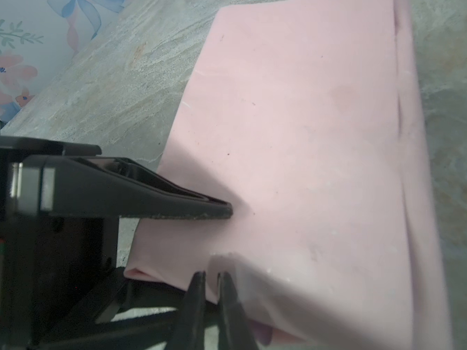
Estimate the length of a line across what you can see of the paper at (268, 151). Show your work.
Actual size ~ 20.3 cm
Endpoints: (249, 4), (292, 335)
Apparent size = sqrt((292 - 249)**2 + (335 - 4)**2) = 334 px
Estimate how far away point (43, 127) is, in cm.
42.3
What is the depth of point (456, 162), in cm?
15.4
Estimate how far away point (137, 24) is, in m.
0.465
